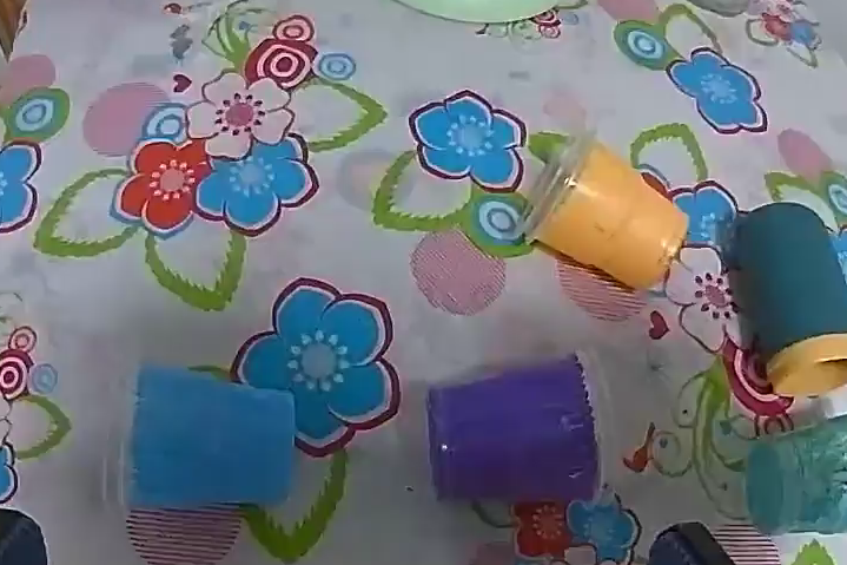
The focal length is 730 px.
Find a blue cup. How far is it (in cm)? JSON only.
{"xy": [211, 435], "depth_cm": 29.6}
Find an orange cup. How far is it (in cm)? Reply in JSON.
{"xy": [609, 211], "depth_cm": 35.9}
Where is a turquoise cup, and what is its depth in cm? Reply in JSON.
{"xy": [824, 468], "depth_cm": 29.4}
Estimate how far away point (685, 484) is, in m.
0.348
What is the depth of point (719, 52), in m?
0.510
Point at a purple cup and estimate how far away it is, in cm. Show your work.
Position in the image: (515, 431)
Endpoints: (429, 448), (595, 426)
Size in pixels = √((595 − 429)² + (448 − 426)²) = 167 px
Real size ≈ 7.2 cm
Depth = focal length × real size / size in pixels = 730 × 7.2 / 167 = 31.5 cm
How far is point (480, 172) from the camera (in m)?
0.439
